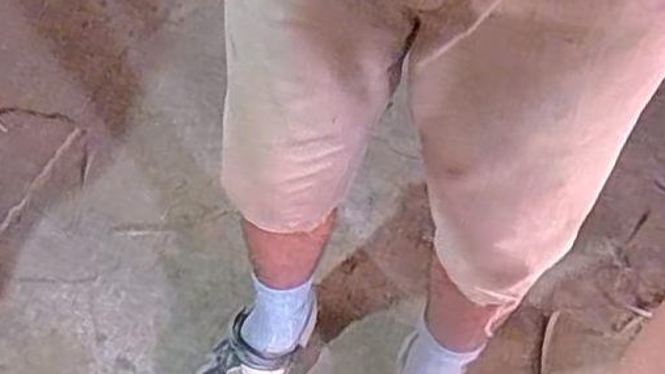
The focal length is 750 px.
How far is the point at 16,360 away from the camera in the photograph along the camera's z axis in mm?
1115

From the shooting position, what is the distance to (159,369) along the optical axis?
1.11 metres

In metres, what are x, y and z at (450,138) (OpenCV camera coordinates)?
(0.099, -0.042, 0.658)

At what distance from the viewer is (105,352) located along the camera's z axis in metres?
1.13

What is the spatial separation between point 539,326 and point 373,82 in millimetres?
682

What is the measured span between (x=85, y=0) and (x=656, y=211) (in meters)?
1.11

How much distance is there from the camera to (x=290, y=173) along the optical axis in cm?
71.8

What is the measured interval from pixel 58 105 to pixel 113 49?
0.17m

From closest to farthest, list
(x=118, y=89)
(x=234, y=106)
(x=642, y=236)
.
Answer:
(x=234, y=106)
(x=642, y=236)
(x=118, y=89)

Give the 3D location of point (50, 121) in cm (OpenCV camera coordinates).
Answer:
(-51.9, -12.0, 133.2)

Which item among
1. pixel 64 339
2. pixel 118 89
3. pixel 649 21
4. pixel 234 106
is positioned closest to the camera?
pixel 649 21

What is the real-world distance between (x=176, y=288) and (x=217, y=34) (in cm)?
53.9

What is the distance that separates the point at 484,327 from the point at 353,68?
1.228ft

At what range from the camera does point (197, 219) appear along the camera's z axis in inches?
49.15

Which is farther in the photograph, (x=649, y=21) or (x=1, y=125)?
(x=1, y=125)

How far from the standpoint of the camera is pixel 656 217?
4.171ft

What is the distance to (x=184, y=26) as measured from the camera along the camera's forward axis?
147.5 centimetres

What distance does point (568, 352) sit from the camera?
1172mm

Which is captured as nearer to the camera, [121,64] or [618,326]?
[618,326]

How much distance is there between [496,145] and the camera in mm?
633

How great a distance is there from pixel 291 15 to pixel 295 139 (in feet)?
0.44

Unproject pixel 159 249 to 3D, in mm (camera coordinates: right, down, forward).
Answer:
(-285, 103, 1216)

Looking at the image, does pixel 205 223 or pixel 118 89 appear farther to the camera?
pixel 118 89
